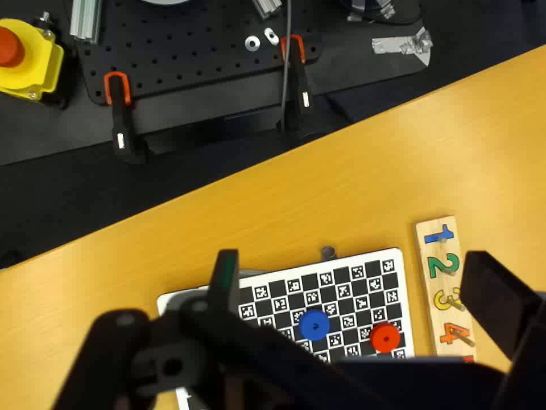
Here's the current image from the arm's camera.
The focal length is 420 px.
If you measured straight from point <274, 311> to point <162, 200> with a ruler, what would you get? Reply in plain English. Straight line: 109.4cm.
If you measured straight from point <93, 174> to point <499, 365> with a ruler, what would you get? Reply in plain English. Straight line: 136.1cm.
If you measured straight from point <108, 50> to point <545, 220> with a ruler, what would you get? Reply in plain English. Straight line: 59.6cm.
Check which of point <93, 174> and point <108, 50> is farther from the camera. Reply in plain English. That's point <93, 174>.
From the camera, how far is point <269, 37>? Reply in plain English. 53.1cm, roughly.
How far does the camera sit from point <274, 311>? Reply in plain English. About 49.7cm.
